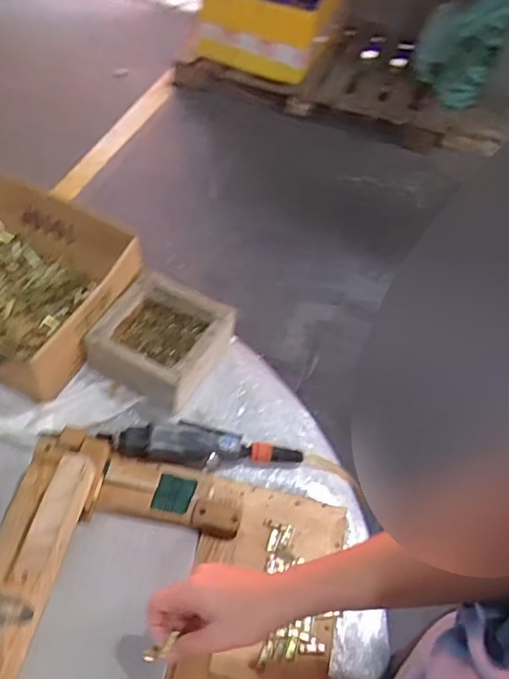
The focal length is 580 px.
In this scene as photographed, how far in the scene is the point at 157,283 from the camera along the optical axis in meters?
0.916

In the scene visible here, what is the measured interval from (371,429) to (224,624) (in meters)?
1.416

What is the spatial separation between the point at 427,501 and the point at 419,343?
0.495 meters

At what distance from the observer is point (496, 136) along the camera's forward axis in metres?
2.550

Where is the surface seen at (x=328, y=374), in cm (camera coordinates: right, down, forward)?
(22.8, 12.0, 189.6)

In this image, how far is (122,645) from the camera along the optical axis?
0.565 m

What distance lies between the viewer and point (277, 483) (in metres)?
0.810

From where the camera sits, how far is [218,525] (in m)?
0.682

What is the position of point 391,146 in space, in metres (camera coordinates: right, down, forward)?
(0.519, -0.725, 2.556)

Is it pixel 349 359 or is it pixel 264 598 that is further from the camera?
pixel 349 359

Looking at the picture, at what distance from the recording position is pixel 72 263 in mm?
1009

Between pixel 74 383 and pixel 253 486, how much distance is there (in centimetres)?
30.7

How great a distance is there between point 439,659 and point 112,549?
1.237ft

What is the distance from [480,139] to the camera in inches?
100.49

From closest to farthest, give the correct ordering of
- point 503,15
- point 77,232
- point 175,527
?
1. point 175,527
2. point 77,232
3. point 503,15

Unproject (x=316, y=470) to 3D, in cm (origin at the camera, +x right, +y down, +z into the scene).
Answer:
(8.6, 18.8, 82.5)

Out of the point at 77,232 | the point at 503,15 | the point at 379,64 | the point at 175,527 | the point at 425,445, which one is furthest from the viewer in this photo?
the point at 379,64

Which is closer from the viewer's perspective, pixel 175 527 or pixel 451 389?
pixel 175 527

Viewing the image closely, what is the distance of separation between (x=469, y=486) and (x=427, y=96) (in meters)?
1.437

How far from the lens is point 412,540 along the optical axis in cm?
182.6

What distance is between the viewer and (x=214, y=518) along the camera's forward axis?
2.245 feet

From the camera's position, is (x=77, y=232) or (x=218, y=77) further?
(x=218, y=77)

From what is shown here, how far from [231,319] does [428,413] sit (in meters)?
1.195
